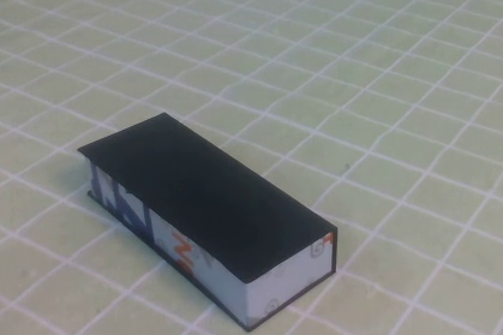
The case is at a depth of 45.0 centimeters.
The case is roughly 7.6 centimeters across.
